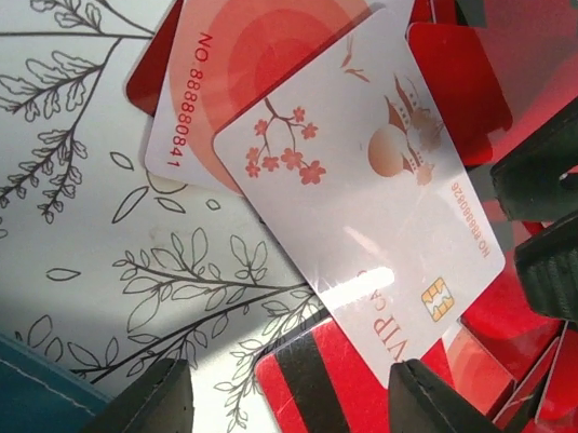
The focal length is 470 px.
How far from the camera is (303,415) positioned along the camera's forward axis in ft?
0.394

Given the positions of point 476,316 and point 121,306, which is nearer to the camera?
point 121,306

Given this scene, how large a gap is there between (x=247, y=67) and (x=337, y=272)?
2.10 inches

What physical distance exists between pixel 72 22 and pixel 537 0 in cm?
12.6

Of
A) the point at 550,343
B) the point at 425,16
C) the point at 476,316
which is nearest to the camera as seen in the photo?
the point at 425,16

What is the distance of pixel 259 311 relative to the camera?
0.110 meters

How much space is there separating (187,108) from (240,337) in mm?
53

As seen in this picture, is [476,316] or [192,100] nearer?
[192,100]

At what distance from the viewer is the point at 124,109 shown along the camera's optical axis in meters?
0.087

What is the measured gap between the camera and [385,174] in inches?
4.58

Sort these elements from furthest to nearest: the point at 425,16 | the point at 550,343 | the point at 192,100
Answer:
the point at 550,343 > the point at 425,16 > the point at 192,100

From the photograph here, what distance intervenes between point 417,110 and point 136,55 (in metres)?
0.068

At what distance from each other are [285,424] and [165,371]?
0.047m

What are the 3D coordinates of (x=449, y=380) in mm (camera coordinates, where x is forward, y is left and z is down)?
(145, -50, 51)

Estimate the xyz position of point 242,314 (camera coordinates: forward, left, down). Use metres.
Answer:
(0.108, 0.011, 0.023)

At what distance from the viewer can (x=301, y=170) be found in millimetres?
106

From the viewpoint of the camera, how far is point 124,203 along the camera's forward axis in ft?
0.295

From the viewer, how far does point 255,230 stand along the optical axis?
0.105 meters

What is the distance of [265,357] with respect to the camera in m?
0.113

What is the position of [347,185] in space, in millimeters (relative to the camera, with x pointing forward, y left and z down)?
(112, -14, -7)

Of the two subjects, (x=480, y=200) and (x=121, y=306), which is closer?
(x=121, y=306)

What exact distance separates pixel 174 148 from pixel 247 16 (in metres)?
0.031

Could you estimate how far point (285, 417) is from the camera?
0.388 ft
